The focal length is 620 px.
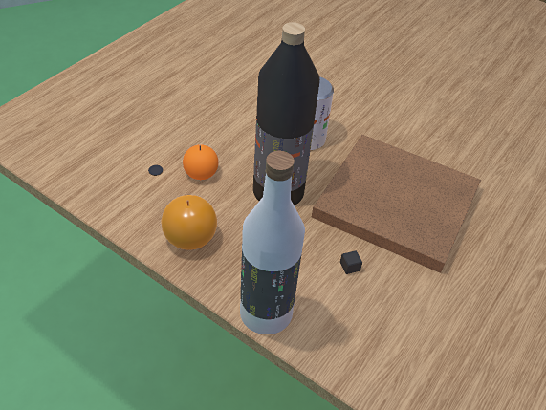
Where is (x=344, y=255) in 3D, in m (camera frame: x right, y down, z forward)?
(0.109, 0.077, 0.934)

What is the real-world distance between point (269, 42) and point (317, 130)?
0.36 m

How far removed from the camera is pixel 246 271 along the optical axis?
780 mm

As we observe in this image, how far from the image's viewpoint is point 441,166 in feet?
3.53

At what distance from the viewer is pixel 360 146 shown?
109.8 cm

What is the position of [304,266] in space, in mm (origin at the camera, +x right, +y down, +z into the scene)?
(48, 94, 946)

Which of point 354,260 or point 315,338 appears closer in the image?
point 315,338

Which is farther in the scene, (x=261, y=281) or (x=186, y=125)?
(x=186, y=125)

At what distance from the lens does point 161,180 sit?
1.05 metres

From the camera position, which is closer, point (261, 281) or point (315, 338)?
point (261, 281)

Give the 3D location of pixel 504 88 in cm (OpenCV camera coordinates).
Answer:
(48.2, -24.3, 128.5)

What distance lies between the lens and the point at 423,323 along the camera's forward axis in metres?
0.89

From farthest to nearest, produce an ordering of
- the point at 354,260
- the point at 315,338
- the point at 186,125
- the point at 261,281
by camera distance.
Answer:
1. the point at 186,125
2. the point at 354,260
3. the point at 315,338
4. the point at 261,281

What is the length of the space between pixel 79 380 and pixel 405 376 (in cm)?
117.2

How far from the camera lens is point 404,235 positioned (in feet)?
3.17

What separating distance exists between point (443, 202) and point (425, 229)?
7.3cm

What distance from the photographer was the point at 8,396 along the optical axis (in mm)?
1680

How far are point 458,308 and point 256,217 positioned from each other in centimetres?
37.7

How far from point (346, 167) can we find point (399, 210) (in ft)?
0.40

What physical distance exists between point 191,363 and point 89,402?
0.965 feet

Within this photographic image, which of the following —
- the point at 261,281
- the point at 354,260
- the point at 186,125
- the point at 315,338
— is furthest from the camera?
the point at 186,125

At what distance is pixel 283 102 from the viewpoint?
2.820 feet

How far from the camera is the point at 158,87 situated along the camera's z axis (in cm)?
122.0
